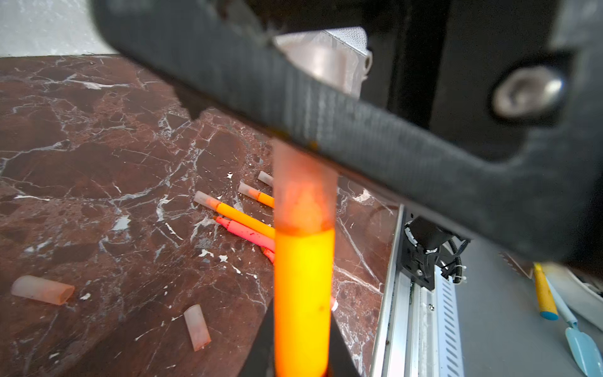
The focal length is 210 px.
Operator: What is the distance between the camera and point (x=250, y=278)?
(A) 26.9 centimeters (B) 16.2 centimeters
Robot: (A) 26.9 centimeters
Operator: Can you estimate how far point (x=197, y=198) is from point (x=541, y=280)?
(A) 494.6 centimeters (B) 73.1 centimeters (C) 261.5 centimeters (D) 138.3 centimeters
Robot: (B) 73.1 centimeters
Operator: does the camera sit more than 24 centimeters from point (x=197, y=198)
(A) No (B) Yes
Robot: (B) Yes
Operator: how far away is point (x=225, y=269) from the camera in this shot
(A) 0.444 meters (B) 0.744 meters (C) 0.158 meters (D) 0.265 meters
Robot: (D) 0.265 meters
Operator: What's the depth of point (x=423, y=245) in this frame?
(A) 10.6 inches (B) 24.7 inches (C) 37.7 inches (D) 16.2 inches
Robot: (D) 16.2 inches
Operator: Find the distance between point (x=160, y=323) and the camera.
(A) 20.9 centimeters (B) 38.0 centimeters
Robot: (A) 20.9 centimeters
